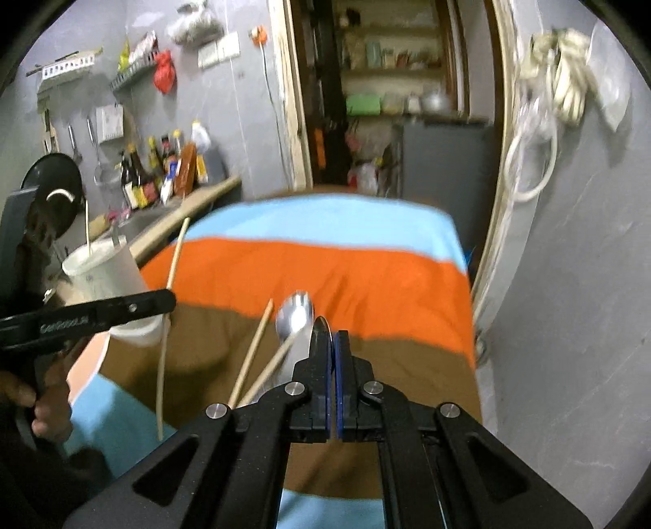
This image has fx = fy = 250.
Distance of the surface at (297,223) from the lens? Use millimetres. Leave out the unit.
431
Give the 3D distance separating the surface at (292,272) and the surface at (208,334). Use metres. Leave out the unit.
0.136
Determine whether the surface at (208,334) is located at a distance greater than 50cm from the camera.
no
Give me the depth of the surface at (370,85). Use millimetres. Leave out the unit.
1545
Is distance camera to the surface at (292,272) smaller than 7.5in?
no
